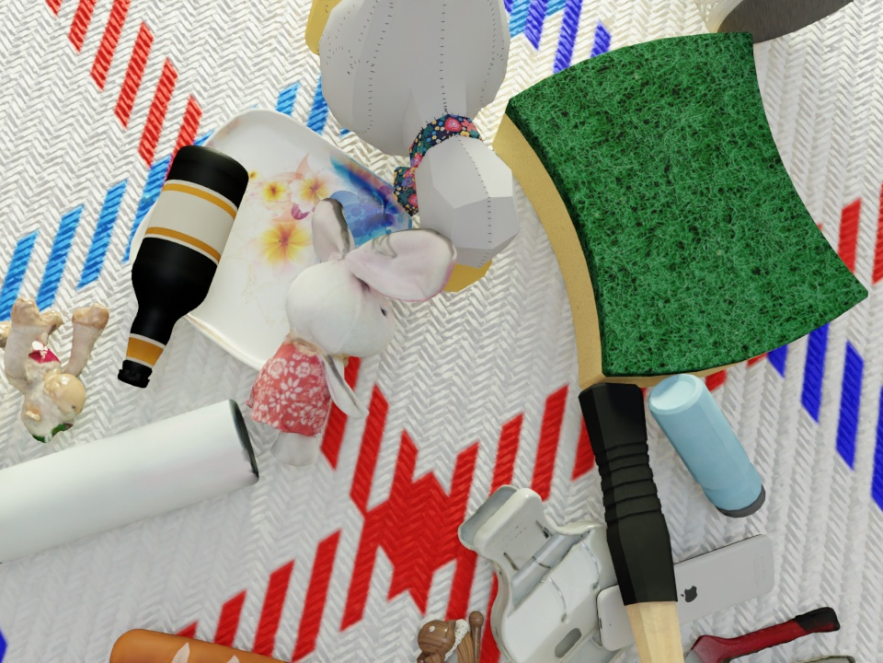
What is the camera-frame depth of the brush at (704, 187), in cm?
64.7
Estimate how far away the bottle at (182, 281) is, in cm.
63.1
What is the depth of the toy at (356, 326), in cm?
59.9
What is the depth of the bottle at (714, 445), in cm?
60.1
